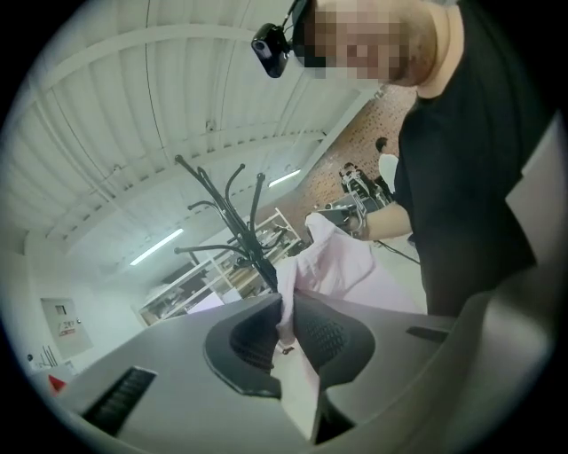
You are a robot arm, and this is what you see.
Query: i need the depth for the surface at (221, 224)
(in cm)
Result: Roughly 333.0 centimetres from the viewpoint.
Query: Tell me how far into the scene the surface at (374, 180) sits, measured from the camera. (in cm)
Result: 265.5 centimetres, roughly.
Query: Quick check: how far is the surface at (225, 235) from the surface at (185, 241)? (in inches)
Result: Estimated: 42.2 inches.
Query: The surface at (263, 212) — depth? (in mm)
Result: The camera is 4052 millimetres from the surface at (263, 212).
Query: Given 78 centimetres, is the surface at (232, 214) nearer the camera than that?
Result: yes
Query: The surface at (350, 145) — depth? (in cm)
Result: I'd say 268.3 centimetres.
